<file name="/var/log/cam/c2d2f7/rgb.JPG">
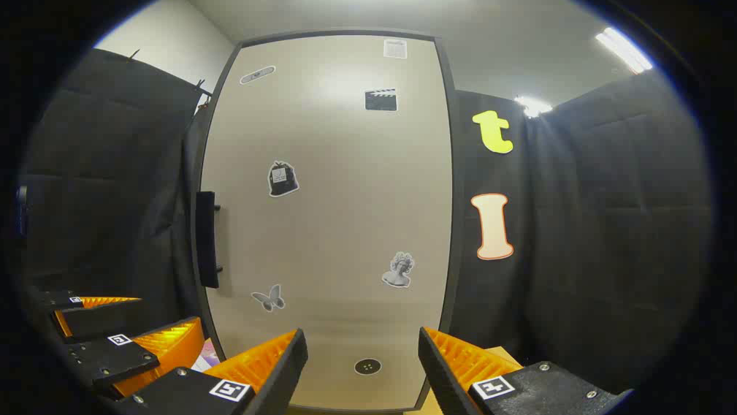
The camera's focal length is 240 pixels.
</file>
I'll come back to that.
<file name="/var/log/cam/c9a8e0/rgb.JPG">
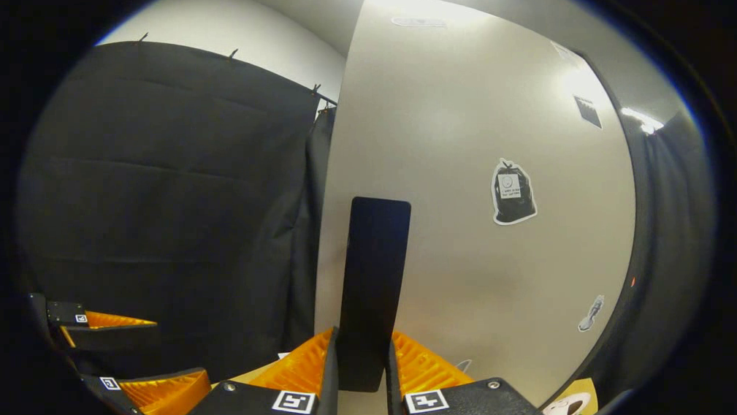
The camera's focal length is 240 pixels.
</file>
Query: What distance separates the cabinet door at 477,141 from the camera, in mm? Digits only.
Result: 130
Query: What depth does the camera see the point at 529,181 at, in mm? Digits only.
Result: 121
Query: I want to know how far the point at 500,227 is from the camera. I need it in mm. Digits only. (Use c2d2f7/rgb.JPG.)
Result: 916
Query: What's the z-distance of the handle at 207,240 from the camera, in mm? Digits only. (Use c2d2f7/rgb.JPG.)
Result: 244
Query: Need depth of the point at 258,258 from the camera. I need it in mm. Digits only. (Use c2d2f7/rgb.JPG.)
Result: 276
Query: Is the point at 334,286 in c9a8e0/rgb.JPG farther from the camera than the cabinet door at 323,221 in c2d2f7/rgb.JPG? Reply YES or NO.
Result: NO
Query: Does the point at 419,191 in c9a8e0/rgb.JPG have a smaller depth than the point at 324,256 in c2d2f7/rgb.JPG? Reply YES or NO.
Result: YES
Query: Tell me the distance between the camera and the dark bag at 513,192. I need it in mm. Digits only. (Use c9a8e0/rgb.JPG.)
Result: 123
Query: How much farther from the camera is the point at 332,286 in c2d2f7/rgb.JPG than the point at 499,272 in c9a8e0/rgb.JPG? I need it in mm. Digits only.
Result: 158
